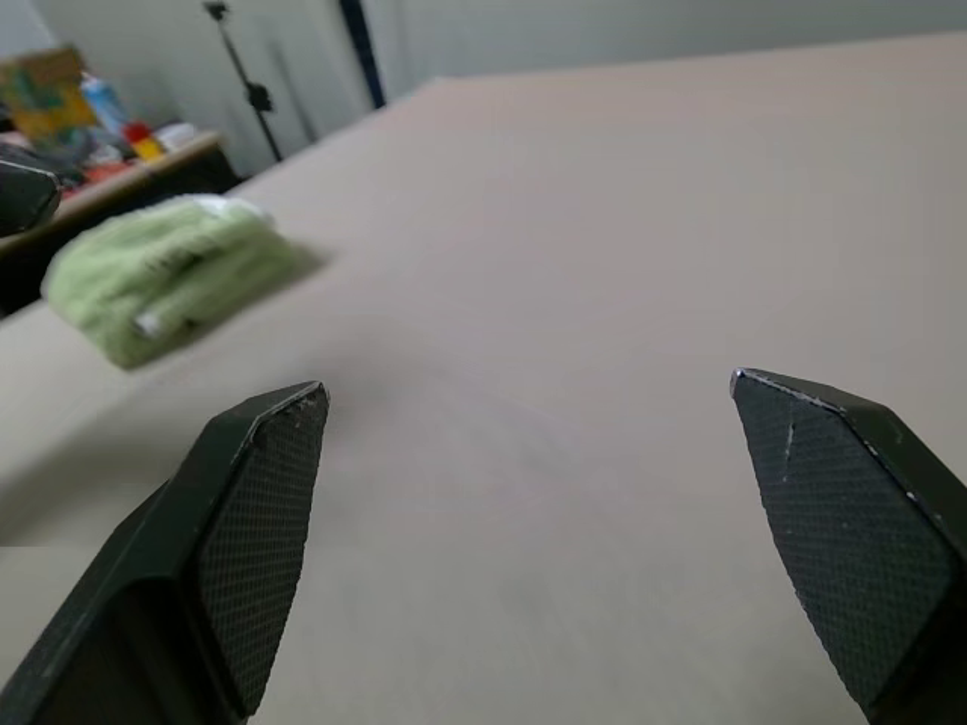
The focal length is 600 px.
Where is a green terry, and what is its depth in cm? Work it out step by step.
Pixel: (153, 278)
Edges: (74, 325), (257, 212)
Size in pixels = √((257 - 74)² + (325 - 212)²) = 215 px
Actual size ≈ 15.0 cm
Depth = focal length · actual size / size in pixels = 600 · 15.0 / 215 = 41.9 cm
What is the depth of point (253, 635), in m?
0.069
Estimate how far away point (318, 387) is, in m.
0.099
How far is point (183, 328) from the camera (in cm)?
44.8
